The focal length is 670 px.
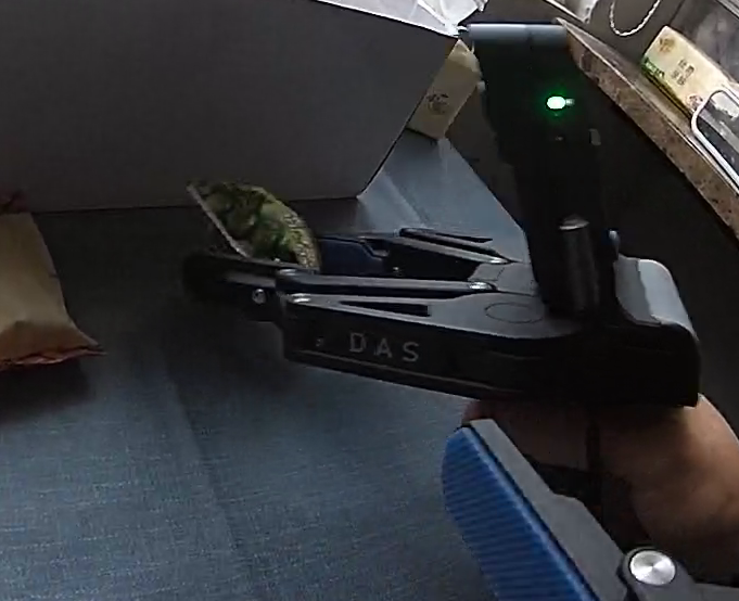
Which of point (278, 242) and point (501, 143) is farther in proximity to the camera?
point (278, 242)

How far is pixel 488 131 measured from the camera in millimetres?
881

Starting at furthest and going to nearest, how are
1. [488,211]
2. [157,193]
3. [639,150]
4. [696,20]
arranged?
[639,150]
[696,20]
[488,211]
[157,193]

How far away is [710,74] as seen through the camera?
76.9 cm

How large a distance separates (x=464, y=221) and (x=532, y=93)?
0.307 m

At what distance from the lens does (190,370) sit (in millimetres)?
254

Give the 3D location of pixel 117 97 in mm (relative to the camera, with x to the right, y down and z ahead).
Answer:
(-96, -80, 239)

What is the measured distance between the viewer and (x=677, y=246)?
124.5 centimetres

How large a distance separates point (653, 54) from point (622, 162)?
0.956 ft

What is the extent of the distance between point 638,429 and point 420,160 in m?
0.359

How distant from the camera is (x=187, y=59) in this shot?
246 millimetres

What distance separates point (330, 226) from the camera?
37.7 cm

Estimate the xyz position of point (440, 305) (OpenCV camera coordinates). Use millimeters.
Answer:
(21, 2, 199)

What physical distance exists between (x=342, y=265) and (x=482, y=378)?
0.353 feet

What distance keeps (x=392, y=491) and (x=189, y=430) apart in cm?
8.9

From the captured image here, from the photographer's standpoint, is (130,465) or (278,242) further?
(278,242)

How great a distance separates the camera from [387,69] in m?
0.334

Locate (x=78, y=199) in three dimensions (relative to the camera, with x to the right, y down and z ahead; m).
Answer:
(-0.126, -0.044, 0.268)

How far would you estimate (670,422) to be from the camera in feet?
0.614

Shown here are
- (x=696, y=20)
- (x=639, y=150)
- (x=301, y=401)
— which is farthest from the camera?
(x=639, y=150)

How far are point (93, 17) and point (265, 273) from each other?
11.1cm

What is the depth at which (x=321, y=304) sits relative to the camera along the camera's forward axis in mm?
198

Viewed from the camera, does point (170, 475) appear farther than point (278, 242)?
No
